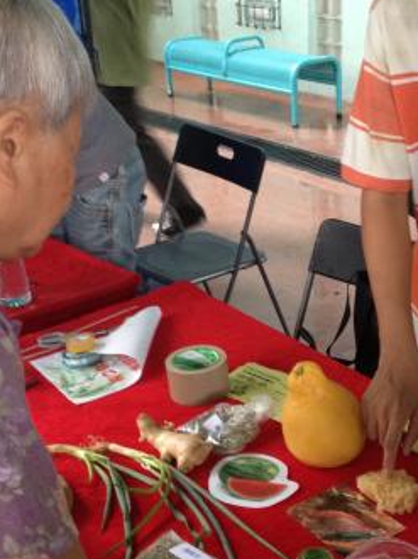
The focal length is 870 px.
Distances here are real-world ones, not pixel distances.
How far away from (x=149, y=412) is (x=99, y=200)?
4.59ft

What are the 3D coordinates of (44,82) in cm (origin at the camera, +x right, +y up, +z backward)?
(-15, 17, -80)

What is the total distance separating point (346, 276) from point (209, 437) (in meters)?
1.28

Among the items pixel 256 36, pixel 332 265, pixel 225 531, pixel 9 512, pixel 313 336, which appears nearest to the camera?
pixel 9 512

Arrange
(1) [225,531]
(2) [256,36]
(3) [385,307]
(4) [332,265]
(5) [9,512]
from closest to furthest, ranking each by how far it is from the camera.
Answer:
(5) [9,512]
(1) [225,531]
(3) [385,307]
(4) [332,265]
(2) [256,36]

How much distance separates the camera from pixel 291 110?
7.08 meters

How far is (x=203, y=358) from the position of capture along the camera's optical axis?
161cm

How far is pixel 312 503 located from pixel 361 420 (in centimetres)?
18

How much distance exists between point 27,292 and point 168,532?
3.17 ft

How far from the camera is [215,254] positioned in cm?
337

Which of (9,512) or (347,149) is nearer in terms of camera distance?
(9,512)

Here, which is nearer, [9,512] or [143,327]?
[9,512]

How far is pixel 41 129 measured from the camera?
0.82 m

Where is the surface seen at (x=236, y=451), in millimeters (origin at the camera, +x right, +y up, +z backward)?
(45, -285, -1423)

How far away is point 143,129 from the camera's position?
4.96 metres

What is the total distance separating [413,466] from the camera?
4.44 feet

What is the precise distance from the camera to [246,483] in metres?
1.34

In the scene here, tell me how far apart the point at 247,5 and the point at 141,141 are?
3939mm

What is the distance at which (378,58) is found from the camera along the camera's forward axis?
4.98 feet

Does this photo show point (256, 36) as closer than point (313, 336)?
No

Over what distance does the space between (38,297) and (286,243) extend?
9.54 ft

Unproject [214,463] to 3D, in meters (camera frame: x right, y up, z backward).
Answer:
(0.01, -0.30, -1.40)

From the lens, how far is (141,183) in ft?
9.97
